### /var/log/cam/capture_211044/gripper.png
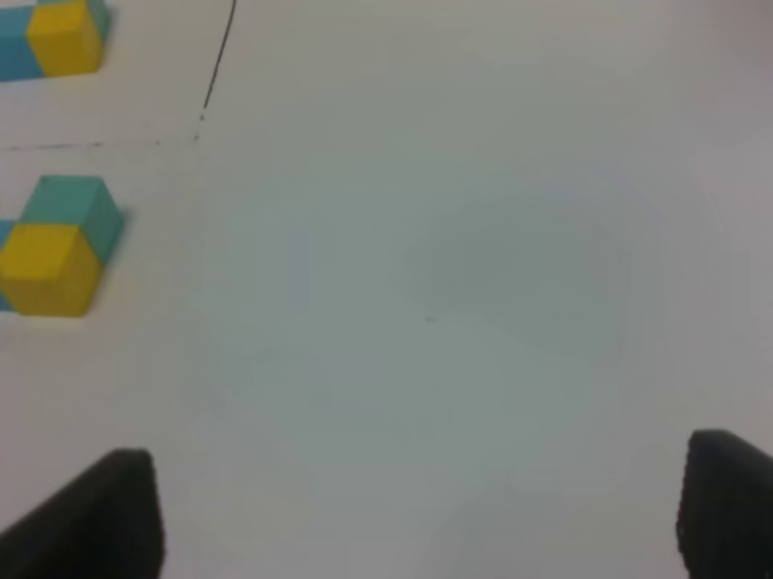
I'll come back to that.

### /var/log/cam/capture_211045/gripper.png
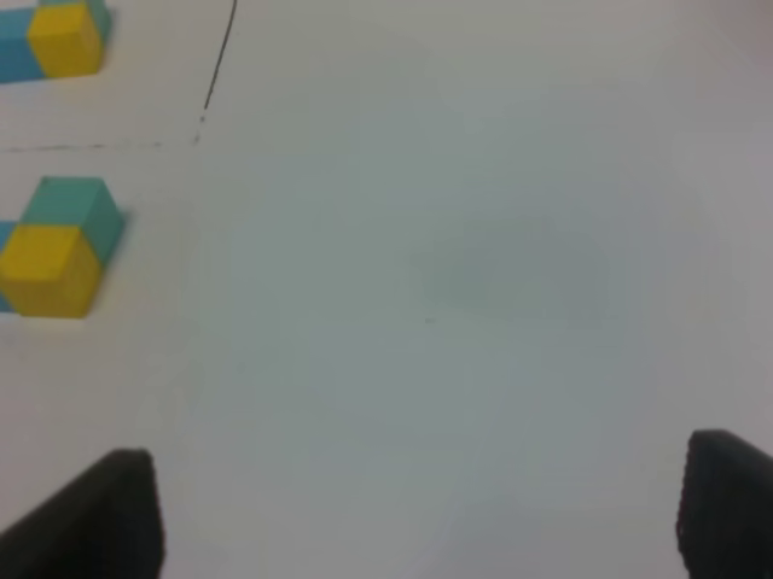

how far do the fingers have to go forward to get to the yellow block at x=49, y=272 Estimated 9.1 inches.
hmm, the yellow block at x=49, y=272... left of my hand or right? Left, no doubt.
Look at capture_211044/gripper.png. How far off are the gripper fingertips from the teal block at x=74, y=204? Looks like 12.1 inches.
